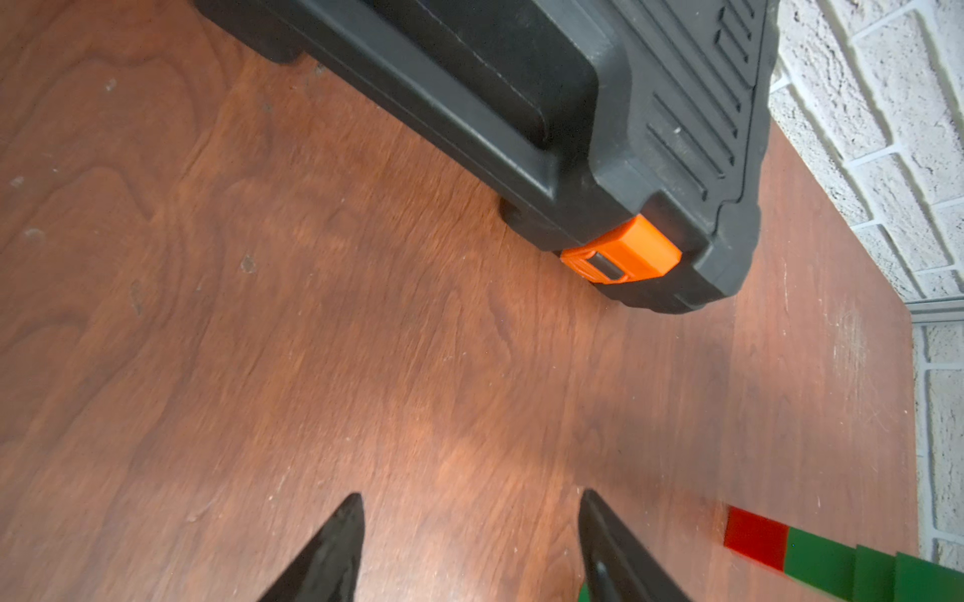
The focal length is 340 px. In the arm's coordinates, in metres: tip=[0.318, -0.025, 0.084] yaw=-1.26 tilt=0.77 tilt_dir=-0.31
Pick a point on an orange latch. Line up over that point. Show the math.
Orange latch: pixel (630, 254)
Where the gripper would land: (398, 443)
Error right in the picture ≈ 0.099 m
Error up in the picture ≈ 0.085 m
Picture right, in the arm's axes = (cos(yaw), sin(yaw)) = (cos(-1.26), sin(-1.26)) = (0.306, -0.952)
Picture up, in the arm's axes = (-sin(yaw), cos(yaw)) = (0.952, 0.306)
Move = error right * picture right + error up * picture up = 0.099 * (0.306, -0.952) + 0.085 * (0.952, 0.306) = (0.111, -0.068) m
New position = tip + move = (0.318, -0.025) + (0.111, -0.068) = (0.429, -0.093) m
Length of the move = sqrt(0.111^2 + (-0.068)^2) = 0.130 m
Lined up already (within 0.02 m)? 0.130 >= 0.02, so no
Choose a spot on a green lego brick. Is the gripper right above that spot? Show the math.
Green lego brick: pixel (821, 561)
Where the gripper would land: (398, 443)
Error right in the picture ≈ 0.279 m
Error up in the picture ≈ -0.094 m
Picture right, in the arm's axes = (cos(yaw), sin(yaw)) = (cos(-1.26), sin(-1.26)) = (0.306, -0.952)
Picture up, in the arm's axes = (-sin(yaw), cos(yaw)) = (0.952, 0.306)
Move = error right * picture right + error up * picture up = 0.279 * (0.306, -0.952) + (-0.094) * (0.952, 0.306) = (-0.004, -0.294) m
New position = tip + move = (0.318, -0.025) + (-0.004, -0.294) = (0.314, -0.319) m
Length of the move = sqrt((-0.004)^2 + (-0.294)^2) = 0.294 m
Lined up (within 0.02 m)? 0.294 >= 0.02, so no
